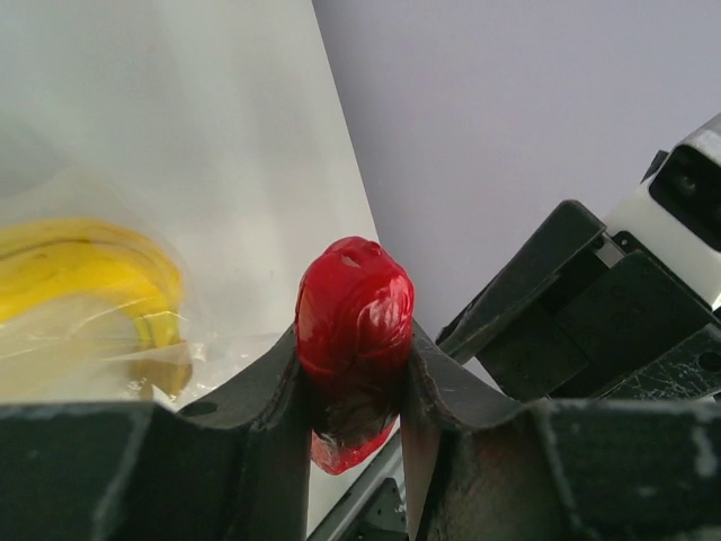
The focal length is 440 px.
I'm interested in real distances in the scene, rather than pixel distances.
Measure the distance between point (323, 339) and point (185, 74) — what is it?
1.289 ft

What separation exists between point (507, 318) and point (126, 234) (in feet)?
0.737

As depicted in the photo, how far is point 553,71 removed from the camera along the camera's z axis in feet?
1.800

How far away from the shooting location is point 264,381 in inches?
3.53

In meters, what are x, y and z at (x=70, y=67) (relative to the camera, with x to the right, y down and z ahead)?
(-0.210, -0.146, 0.311)

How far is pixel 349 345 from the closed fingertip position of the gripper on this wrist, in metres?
0.054

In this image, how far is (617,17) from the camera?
0.506 m

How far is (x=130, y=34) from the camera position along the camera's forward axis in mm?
358

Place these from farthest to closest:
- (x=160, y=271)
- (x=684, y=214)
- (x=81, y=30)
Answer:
1. (x=81, y=30)
2. (x=160, y=271)
3. (x=684, y=214)

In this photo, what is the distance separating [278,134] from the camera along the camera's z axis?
499 millimetres

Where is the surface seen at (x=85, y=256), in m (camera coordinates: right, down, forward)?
(-0.147, -0.008, 0.229)

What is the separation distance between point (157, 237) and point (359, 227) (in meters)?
0.315

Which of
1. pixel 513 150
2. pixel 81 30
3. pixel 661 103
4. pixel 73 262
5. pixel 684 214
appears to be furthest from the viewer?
pixel 513 150

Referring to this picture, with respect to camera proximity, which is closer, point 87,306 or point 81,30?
point 87,306

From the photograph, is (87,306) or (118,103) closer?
(87,306)

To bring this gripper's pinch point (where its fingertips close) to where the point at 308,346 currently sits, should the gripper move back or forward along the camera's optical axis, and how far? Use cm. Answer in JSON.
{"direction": "back", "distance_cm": 5.1}

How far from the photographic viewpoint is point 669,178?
0.178 metres

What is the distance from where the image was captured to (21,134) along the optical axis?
277mm

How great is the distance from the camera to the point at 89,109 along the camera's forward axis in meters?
0.317

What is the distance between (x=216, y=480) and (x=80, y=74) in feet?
1.242

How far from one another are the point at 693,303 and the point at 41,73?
39.8 cm

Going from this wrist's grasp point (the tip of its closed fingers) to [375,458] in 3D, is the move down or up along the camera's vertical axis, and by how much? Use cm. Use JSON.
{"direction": "down", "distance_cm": 21.1}

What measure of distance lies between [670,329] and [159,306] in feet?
0.897

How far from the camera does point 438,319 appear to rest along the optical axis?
0.696 meters

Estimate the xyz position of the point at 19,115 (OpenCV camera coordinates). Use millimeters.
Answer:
(-220, -100, 277)

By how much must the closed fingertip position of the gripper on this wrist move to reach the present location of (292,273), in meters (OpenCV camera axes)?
(-0.074, -0.017, 0.322)

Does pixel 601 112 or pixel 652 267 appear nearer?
pixel 652 267
